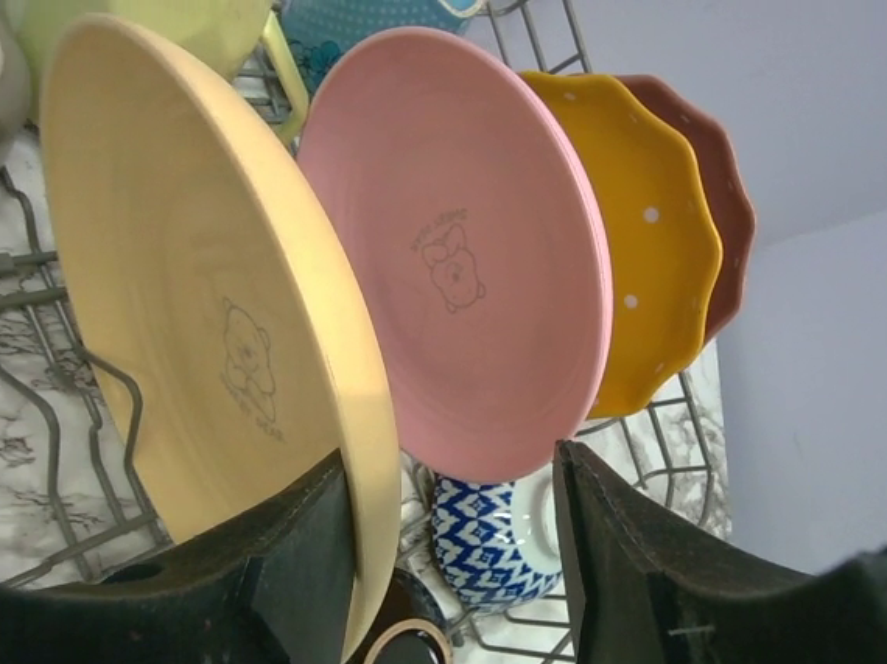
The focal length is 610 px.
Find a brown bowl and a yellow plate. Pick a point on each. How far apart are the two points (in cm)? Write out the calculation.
Brown bowl: at (730, 209), depth ≈ 33.9 cm
Yellow plate: at (665, 248), depth ≈ 31.4 cm
Offset across the image ≈ 5.2 cm
Depth offset = 33.9 − 31.4 = 2.5 cm
Straight-line distance = √(offset across the image² + depth offset²) = √(5.2² + 2.5²) = 5.8 cm
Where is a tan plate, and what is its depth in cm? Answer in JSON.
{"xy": [209, 276], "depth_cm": 20.0}
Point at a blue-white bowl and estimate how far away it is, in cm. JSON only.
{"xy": [492, 529], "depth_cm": 35.2}
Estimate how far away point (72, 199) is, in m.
0.22
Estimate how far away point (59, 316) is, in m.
0.25
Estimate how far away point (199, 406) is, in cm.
23.8
